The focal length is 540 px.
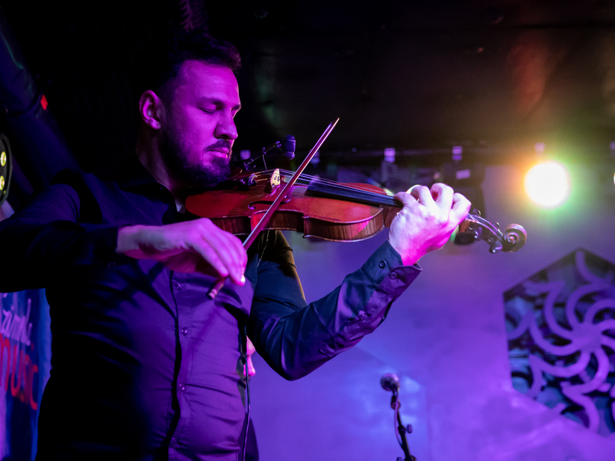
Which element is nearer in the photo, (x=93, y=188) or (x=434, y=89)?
(x=93, y=188)

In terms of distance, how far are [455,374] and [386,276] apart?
4044mm

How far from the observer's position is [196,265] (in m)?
1.04

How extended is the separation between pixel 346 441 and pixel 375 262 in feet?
13.0

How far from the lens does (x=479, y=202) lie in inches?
201

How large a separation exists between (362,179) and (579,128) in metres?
2.15

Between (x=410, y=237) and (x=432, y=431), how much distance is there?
4007 mm

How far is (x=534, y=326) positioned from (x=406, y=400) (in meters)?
1.46

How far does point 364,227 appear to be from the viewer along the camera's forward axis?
67.9 inches

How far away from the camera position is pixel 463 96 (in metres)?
4.51

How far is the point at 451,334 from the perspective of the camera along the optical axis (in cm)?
518

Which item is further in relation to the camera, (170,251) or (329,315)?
(329,315)

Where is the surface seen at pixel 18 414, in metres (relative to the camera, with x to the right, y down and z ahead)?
(-1.79, 1.14, 3.37)

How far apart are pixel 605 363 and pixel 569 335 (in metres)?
0.40

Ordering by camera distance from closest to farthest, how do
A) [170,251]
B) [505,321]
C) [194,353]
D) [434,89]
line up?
[170,251] → [194,353] → [434,89] → [505,321]

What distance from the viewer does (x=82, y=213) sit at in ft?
4.95

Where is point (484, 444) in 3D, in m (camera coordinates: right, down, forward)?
(1.62, 1.96, 4.88)

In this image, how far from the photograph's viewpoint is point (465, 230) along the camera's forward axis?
182cm

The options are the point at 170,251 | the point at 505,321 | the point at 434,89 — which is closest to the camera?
the point at 170,251

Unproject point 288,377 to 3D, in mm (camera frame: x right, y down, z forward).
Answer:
(-53, 412, 1503)

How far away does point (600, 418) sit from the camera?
4.97m

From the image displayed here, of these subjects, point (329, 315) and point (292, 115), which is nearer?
point (329, 315)

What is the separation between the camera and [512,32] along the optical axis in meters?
3.66
